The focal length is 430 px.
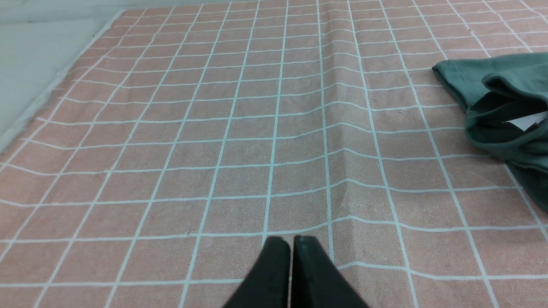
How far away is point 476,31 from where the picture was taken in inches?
20.94

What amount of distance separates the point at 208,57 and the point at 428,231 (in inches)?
14.95

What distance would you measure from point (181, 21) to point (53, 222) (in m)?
0.431

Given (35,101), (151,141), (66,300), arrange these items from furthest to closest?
1. (35,101)
2. (151,141)
3. (66,300)

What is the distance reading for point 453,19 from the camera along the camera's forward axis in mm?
569

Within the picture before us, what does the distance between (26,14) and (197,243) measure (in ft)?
2.211

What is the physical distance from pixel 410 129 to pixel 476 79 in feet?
0.351

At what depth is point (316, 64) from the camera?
1.669 feet

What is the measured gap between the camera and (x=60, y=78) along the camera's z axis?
1.807 ft

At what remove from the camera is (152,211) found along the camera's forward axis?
0.336 meters

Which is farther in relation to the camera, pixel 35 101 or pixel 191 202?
pixel 35 101

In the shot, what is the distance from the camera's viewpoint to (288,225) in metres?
0.308

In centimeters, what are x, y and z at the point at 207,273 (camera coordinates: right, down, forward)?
(-4.3, 7.9, 28.1)

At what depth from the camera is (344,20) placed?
0.603 metres

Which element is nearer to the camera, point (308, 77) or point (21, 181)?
point (21, 181)

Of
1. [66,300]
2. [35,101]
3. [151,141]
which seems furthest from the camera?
[35,101]

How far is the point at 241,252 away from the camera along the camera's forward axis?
0.292 m

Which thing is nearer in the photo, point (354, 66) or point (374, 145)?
point (374, 145)

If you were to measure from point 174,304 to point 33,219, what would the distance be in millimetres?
157

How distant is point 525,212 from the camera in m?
0.285

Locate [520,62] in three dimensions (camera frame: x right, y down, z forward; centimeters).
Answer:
(25.5, -9.5, 44.0)

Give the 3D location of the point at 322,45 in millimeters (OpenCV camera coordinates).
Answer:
(62, -139, 548)

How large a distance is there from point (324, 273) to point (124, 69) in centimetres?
52.2
